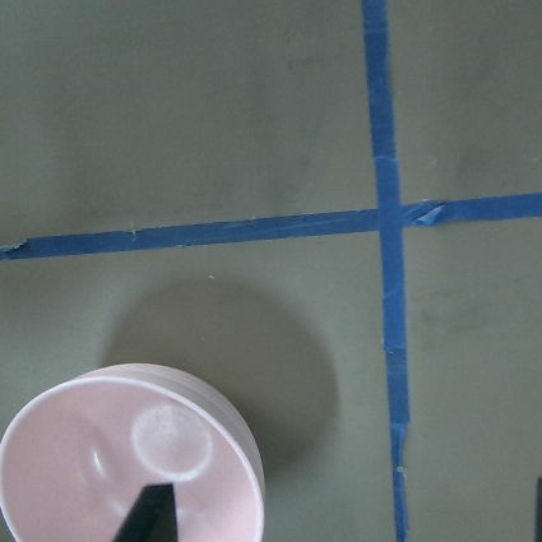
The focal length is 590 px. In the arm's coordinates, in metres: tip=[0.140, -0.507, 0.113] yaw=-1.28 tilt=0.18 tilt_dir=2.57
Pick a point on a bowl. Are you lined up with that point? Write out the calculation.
Bowl: at (117, 430)
Spot straight below the gripper: (369, 350)
Offset right in the image ≈ -0.124 m
Offset up in the image ≈ -0.041 m
Image right, in the arm's axes = (cos(yaw), sin(yaw)) = (cos(-1.28), sin(-1.28)) = (0.287, -0.958)
Image up, in the arm's axes = (-sin(yaw), cos(yaw)) = (0.958, 0.287)
Move = offset right × image right + offset up × image up = -0.124 × (0.287, -0.958) + (-0.041) × (0.958, 0.287) = (-0.075, 0.107) m
Target = tip + move = (0.140, -0.507) + (-0.075, 0.107) = (0.065, -0.400) m
Distance to move = √((-0.075)² + 0.107²) = 0.131 m
Lined up (within 0.02 m)? 0.131 ≥ 0.02, so no
